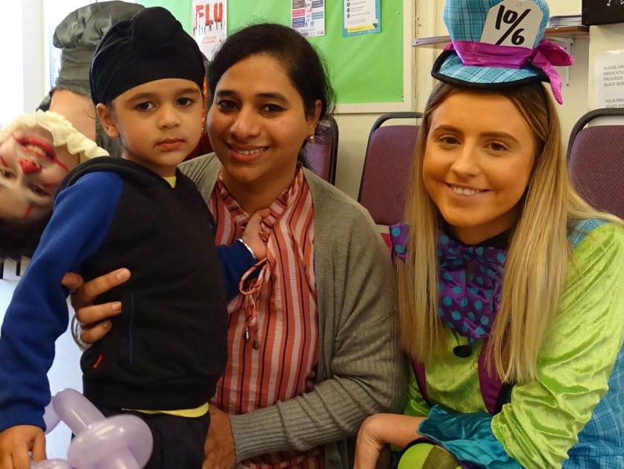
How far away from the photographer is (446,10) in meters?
1.39

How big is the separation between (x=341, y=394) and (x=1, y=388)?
0.66 metres

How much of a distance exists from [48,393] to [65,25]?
1347mm

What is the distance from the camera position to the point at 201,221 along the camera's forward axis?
53.2 inches

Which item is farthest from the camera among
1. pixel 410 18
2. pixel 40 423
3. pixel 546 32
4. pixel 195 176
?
pixel 410 18

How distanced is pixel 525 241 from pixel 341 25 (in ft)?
8.83

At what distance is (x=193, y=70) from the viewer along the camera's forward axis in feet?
4.40

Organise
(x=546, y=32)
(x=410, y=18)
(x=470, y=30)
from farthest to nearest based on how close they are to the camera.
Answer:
(x=410, y=18) → (x=546, y=32) → (x=470, y=30)

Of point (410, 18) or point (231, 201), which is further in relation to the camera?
point (410, 18)

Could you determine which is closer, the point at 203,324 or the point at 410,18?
the point at 203,324

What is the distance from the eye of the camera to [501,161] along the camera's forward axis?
133cm

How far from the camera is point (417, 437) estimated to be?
1368mm

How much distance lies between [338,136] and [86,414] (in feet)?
8.62

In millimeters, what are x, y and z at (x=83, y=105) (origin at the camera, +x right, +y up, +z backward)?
(-552, 312, -1809)

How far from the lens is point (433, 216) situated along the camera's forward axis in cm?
148

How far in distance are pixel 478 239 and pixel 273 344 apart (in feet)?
1.43

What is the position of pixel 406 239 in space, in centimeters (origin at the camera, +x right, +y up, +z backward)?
(18, -1, -152)

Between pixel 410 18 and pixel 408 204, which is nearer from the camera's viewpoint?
pixel 408 204

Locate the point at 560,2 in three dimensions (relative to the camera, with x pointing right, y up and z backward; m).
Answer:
(0.93, 0.88, -3.06)

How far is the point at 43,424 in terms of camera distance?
114cm

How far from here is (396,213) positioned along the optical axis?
329cm

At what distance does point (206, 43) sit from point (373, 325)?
3.47m

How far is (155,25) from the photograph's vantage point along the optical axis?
4.20 ft
